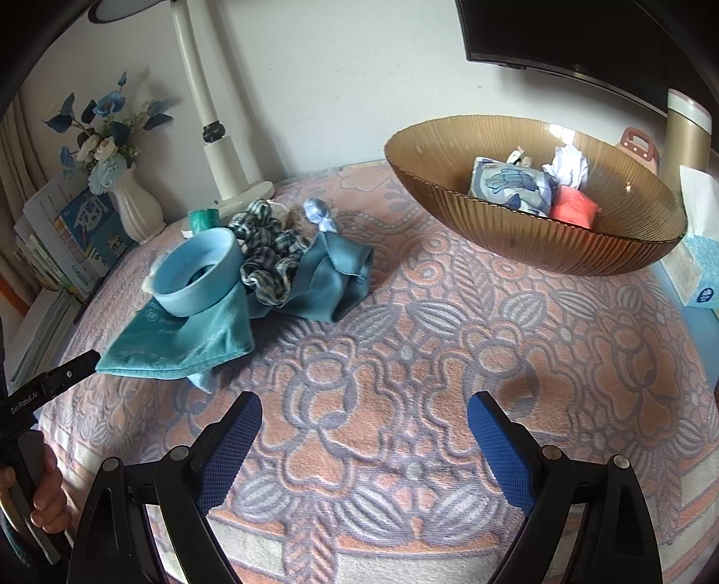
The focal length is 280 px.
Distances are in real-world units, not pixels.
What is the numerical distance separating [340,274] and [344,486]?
0.394ft

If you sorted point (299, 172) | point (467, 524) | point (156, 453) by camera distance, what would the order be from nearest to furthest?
point (467, 524) < point (156, 453) < point (299, 172)

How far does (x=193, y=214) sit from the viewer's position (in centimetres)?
27.8

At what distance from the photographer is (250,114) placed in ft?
1.100

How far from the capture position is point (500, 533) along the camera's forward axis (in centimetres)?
8.2

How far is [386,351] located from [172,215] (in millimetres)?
597

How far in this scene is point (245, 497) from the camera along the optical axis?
11.6cm

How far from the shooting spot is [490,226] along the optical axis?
125 millimetres

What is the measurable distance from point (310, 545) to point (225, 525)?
0.168ft

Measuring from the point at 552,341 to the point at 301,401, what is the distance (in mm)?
151

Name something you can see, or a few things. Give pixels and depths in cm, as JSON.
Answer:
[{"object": "blue printed packet", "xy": [510, 184], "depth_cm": 17.1}, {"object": "folded teal fabric", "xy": [333, 279], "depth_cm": 17.0}, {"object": "checked scrunchie", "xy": [270, 252], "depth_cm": 17.0}, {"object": "amber ribbed bowl", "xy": [517, 225], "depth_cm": 11.1}, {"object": "teal cloth", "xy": [180, 346], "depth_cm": 12.2}, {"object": "pink-and-lilac patterned cloth", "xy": [405, 342], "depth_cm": 16.1}]

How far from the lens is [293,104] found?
12.90 inches

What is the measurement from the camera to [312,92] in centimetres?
31.3

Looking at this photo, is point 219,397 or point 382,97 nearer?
point 219,397

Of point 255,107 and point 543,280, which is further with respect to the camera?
point 255,107

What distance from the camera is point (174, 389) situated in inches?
6.81

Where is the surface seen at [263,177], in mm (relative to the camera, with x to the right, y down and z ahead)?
(-178, -254, 429)

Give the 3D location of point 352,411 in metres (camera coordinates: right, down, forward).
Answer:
(-0.006, 0.049, 0.141)
